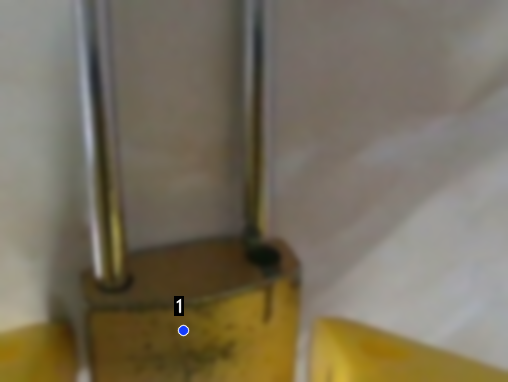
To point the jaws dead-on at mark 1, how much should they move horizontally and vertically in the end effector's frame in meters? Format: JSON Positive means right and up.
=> {"right_m": 0.000, "up_m": 0.011}
